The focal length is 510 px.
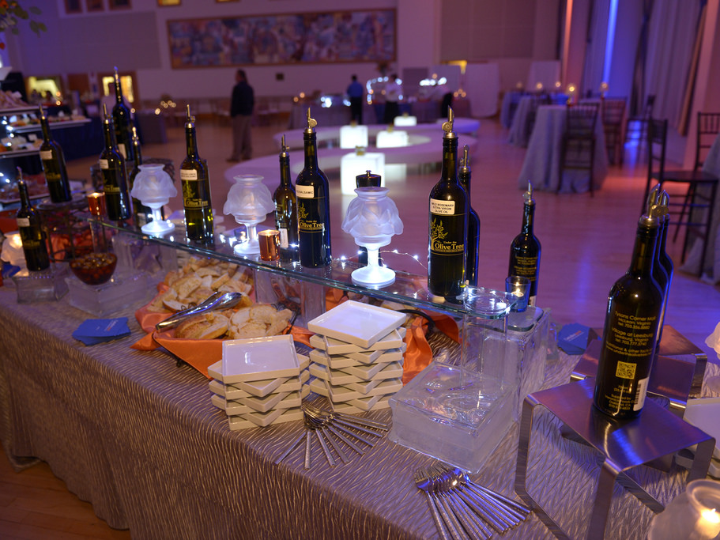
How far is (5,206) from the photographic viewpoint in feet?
9.33

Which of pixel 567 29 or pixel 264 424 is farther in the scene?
pixel 567 29

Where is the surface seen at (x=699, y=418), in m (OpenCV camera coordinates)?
(0.66, 0.29, 1.01)

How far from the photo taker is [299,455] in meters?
1.10

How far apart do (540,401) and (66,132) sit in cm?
951

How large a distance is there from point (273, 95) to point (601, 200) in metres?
11.8

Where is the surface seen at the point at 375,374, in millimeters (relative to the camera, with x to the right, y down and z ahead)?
(35, 243, 1194)

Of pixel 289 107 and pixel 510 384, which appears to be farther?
pixel 289 107

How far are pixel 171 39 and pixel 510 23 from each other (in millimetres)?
10042

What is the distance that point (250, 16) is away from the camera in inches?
586

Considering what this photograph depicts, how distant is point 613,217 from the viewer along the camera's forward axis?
5.16m

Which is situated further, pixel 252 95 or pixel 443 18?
pixel 443 18

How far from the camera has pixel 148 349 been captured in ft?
5.05

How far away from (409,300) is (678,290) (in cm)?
300

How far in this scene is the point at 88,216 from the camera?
2110mm

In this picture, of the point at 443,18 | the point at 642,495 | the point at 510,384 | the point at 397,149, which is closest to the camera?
the point at 642,495

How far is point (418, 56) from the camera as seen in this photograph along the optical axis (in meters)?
14.3

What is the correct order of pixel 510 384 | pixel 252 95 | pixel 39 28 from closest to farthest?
1. pixel 510 384
2. pixel 39 28
3. pixel 252 95

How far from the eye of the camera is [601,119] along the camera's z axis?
7.19m

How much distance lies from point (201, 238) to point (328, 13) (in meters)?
14.6

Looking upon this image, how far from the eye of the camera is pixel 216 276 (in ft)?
5.78

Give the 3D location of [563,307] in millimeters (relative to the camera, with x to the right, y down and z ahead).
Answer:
(1251, 233, 3165)

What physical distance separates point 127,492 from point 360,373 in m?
0.92
